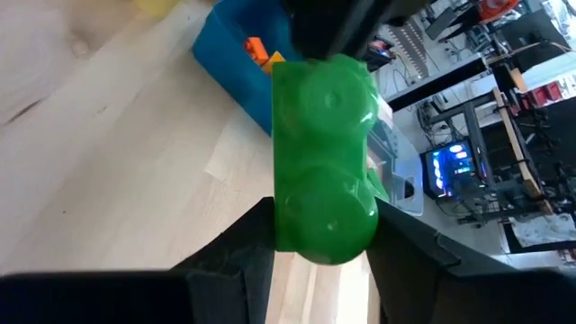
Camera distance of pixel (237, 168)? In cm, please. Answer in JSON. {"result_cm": 34.2}
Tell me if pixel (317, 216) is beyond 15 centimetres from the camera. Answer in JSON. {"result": false}
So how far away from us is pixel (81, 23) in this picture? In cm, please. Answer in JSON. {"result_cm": 27.1}
